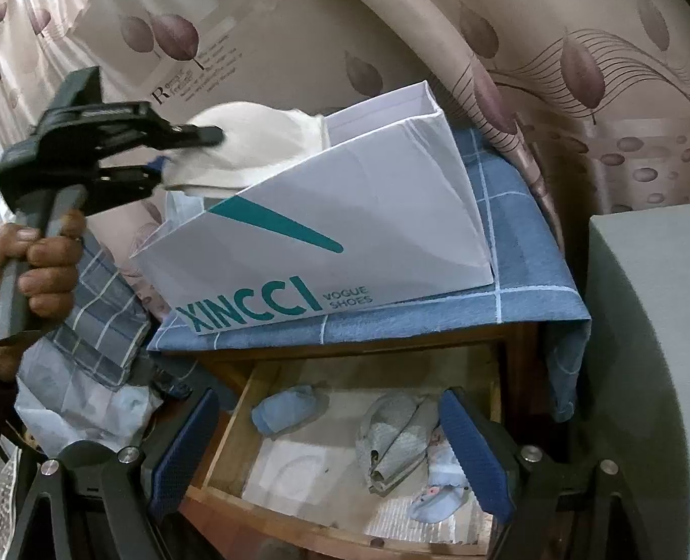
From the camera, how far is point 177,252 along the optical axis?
0.224 metres

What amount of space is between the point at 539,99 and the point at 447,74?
18.1 centimetres

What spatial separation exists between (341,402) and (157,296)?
2.234 ft

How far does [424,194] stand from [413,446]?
0.853ft

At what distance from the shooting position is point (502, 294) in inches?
6.89

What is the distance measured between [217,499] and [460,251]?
0.395 metres

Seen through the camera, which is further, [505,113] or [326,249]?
[505,113]

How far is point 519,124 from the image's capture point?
38.3cm

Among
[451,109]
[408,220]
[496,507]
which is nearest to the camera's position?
[496,507]

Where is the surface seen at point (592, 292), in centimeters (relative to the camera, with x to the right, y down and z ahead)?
(26.1, 0.7, 25.1)

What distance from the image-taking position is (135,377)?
901 millimetres

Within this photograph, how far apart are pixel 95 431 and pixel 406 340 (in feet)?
4.082

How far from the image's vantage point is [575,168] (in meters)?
0.348

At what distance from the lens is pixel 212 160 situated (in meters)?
0.223

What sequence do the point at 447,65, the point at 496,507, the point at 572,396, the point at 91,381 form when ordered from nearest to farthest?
the point at 496,507, the point at 572,396, the point at 447,65, the point at 91,381

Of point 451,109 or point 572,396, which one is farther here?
point 451,109

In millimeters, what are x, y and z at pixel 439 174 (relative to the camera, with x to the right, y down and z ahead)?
(49, -55, 150)

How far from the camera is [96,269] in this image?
34.17 inches

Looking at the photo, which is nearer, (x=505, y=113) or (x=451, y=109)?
(x=505, y=113)

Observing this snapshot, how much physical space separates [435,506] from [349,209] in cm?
29.9

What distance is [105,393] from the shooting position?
842 mm

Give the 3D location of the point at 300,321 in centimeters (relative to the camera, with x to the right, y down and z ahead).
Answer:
(-3.5, 3.3, 24.6)

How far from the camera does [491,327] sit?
17.1cm
